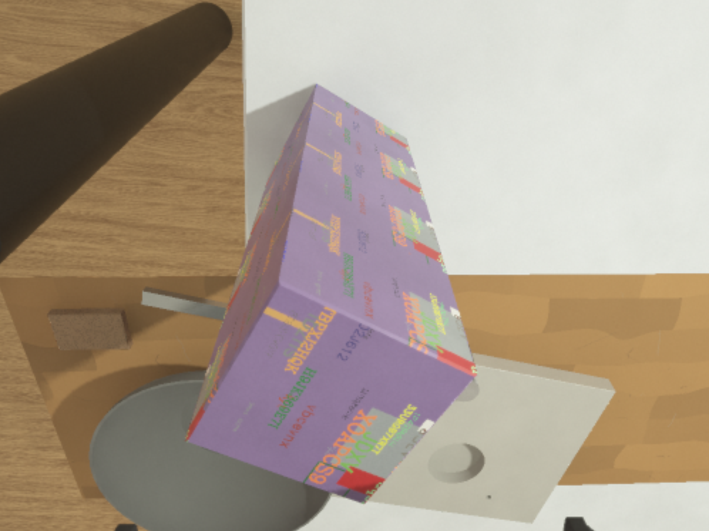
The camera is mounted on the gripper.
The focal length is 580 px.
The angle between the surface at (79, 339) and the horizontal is 0 deg.
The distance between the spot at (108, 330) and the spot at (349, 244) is 297 mm.
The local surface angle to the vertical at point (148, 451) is 51 deg.
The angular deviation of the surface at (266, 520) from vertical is 31 deg.
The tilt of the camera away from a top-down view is 28 deg.
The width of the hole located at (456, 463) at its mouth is 50 mm.
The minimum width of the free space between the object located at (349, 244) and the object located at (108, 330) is 149 mm.
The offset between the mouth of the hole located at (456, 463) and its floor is 12 mm.
